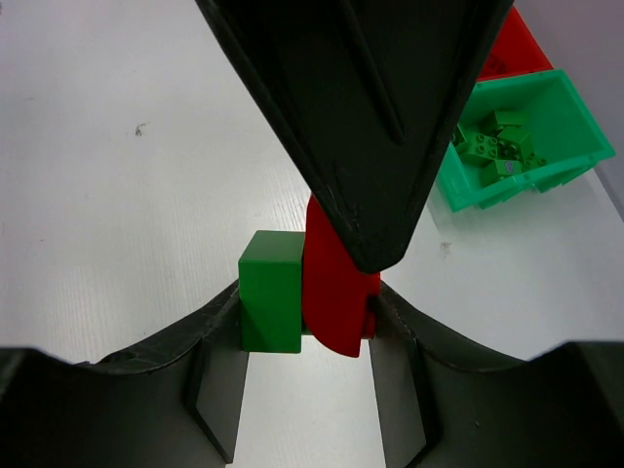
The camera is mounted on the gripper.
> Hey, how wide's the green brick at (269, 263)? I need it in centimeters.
2.0 cm
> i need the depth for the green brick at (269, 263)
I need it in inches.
4.6 in
